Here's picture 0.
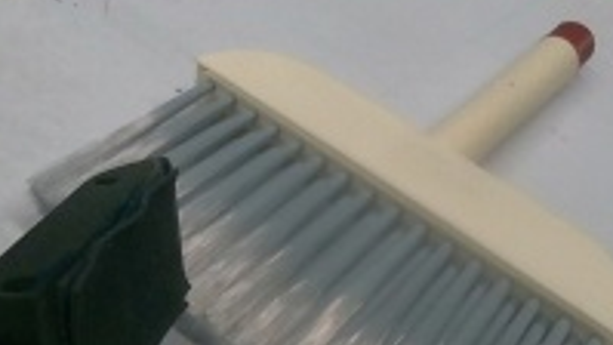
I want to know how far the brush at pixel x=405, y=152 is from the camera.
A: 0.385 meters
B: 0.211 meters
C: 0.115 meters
B
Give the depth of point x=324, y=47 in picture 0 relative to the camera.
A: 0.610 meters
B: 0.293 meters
B
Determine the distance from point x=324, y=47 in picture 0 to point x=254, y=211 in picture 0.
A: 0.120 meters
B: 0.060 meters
A
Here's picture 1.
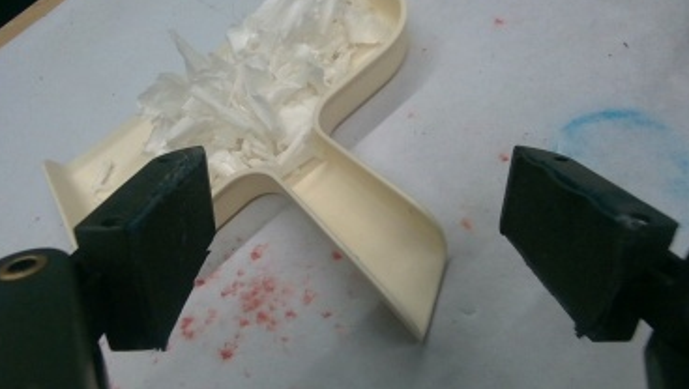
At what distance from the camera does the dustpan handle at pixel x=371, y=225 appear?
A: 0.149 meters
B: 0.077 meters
A
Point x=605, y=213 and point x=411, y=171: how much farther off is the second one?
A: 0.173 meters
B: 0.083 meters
B
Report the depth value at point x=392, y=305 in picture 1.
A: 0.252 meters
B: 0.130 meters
B
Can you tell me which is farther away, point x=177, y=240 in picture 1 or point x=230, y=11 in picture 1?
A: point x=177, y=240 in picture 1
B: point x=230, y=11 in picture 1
B
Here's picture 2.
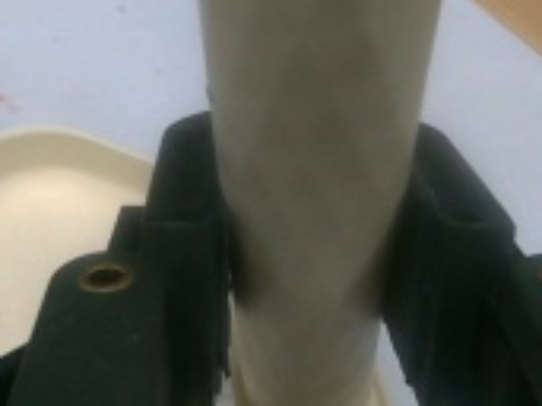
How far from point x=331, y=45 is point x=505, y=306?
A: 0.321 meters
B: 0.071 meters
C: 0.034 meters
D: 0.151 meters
C
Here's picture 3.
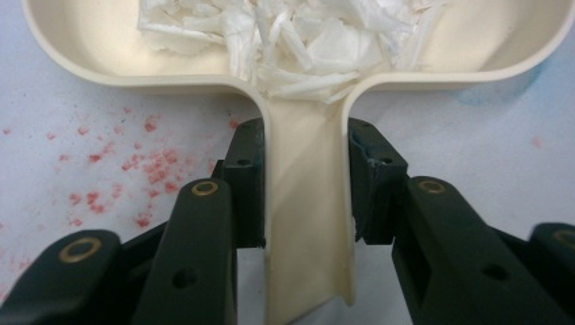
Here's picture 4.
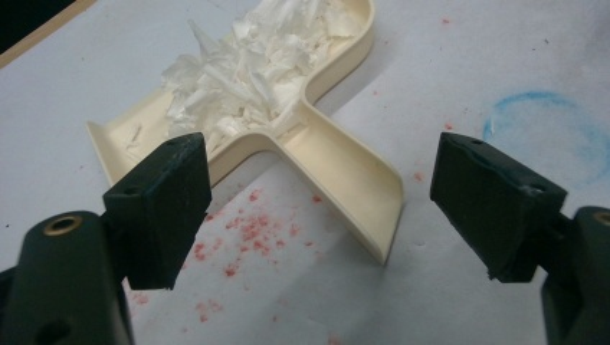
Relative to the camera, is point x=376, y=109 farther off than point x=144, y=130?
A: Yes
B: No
B
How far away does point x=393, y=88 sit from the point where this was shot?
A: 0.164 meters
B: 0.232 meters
A
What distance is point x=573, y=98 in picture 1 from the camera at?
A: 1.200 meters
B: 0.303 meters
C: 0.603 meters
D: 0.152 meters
D
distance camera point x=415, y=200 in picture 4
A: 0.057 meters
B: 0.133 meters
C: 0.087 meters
B
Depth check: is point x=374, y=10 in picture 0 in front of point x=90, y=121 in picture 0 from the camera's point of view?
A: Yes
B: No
B
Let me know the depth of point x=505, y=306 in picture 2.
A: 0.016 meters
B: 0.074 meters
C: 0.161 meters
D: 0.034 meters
B
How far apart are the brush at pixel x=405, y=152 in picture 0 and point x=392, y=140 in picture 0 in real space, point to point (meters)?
0.006 meters
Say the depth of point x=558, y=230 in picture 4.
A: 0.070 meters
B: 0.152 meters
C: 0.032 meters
A
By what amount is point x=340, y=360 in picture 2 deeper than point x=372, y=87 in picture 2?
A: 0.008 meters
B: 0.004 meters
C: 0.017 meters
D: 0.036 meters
D
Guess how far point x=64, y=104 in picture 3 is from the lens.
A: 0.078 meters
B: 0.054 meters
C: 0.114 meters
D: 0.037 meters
C
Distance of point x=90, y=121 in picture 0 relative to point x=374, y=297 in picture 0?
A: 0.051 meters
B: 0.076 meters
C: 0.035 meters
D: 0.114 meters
D
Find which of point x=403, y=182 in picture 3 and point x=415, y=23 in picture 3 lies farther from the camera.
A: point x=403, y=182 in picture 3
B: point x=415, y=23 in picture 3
B
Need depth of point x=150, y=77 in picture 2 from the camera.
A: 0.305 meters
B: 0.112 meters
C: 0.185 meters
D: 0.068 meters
A
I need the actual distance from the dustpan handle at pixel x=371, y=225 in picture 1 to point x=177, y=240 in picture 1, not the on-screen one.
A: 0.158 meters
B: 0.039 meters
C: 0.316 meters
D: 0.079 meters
D
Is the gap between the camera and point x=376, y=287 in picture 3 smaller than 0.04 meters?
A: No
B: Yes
A
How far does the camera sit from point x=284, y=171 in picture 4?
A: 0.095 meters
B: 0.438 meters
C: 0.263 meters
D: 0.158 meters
D
